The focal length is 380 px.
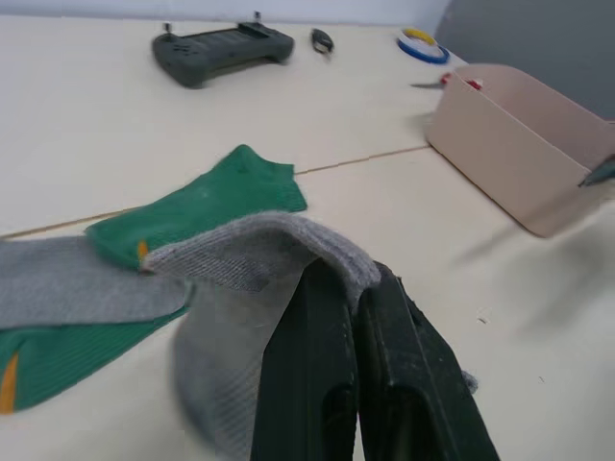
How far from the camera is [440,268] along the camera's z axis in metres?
0.38

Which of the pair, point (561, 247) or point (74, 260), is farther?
point (561, 247)

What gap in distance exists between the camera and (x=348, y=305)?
70 mm

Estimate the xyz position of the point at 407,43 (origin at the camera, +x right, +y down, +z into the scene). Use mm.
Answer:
(205, -375, 780)

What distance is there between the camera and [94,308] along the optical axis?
0.852 ft

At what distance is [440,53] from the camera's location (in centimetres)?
78.7

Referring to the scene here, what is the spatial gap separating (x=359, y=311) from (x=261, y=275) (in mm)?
34

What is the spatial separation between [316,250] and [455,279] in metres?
0.33

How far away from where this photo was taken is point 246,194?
0.38 metres

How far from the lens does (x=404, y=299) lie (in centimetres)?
7.1

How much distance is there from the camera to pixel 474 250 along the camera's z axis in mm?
409

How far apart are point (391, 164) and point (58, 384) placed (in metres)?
0.41

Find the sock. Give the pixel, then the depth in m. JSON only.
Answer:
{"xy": [274, 248], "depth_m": 0.088}

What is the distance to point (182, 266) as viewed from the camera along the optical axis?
0.09 m

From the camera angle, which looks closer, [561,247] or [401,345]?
[401,345]

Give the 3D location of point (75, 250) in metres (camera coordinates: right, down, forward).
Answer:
(-0.173, 0.018, 0.280)

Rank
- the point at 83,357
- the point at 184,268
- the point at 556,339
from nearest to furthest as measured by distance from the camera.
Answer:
the point at 184,268, the point at 83,357, the point at 556,339
